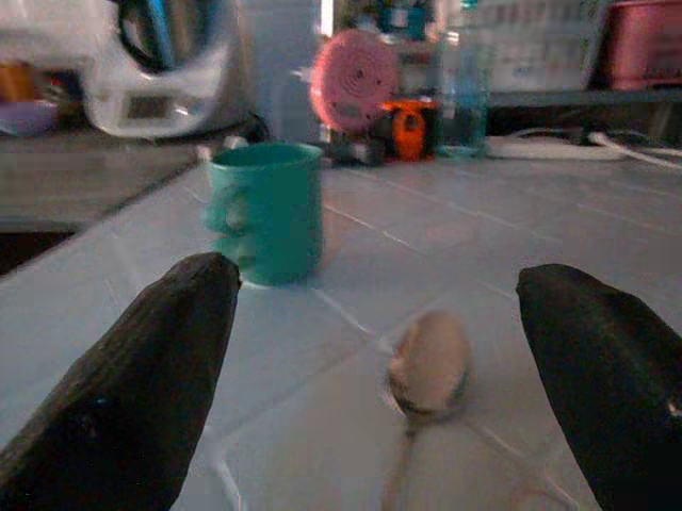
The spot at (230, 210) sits 10.6 inches from the camera.
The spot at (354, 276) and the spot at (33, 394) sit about 8.1 inches from each other.
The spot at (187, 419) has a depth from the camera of 2.8 inches.
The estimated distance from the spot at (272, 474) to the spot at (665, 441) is 6.0 inches.
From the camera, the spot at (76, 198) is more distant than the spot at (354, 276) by 8.1 inches.
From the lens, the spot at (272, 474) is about 6.9 inches away.
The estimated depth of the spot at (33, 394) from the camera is 8.6 inches.
